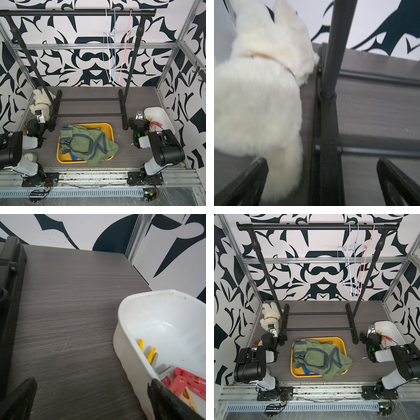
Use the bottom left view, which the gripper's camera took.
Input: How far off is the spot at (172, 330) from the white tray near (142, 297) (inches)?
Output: 3.6 in.
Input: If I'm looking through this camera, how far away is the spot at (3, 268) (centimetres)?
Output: 17.7 cm.
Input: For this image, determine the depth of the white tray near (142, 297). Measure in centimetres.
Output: 18.2 cm.
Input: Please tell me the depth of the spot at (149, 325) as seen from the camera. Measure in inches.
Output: 8.5 in.
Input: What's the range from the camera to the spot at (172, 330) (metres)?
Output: 0.220 m.
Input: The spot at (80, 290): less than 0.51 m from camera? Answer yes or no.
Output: Yes.
